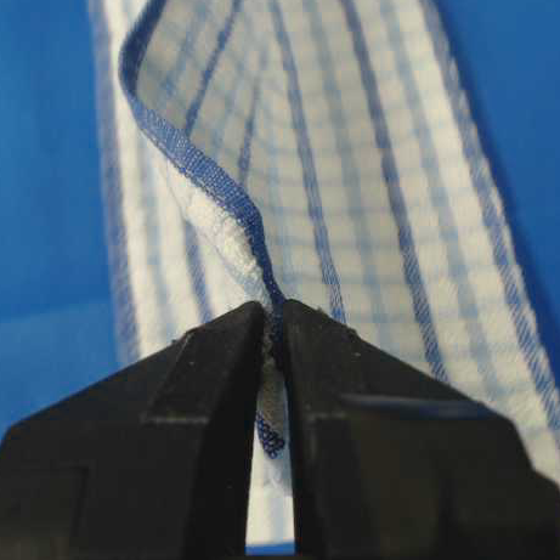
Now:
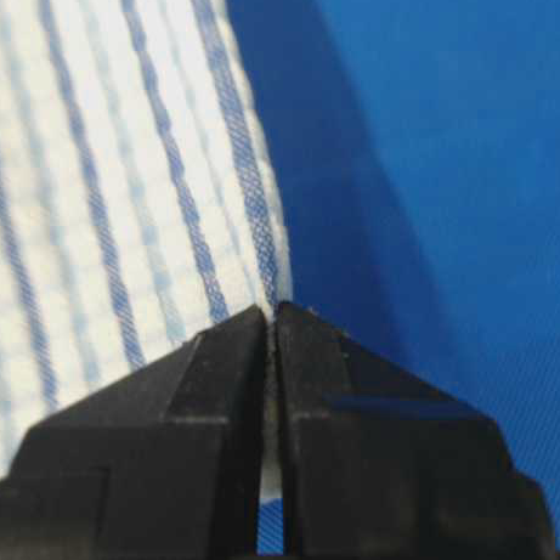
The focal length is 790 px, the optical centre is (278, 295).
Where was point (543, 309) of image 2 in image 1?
out of view
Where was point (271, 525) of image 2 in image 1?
hidden
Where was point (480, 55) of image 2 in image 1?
out of view
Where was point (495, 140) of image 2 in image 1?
out of view
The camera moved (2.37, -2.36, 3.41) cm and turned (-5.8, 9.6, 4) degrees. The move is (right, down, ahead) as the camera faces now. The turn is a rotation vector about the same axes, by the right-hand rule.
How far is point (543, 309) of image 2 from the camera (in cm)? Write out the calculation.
Same point in image 1: out of view, so can't triangulate
Depth ≈ 20.1 cm
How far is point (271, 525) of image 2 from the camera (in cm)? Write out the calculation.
Same point in image 1: hidden, so can't triangulate
Depth ≈ 19.4 cm
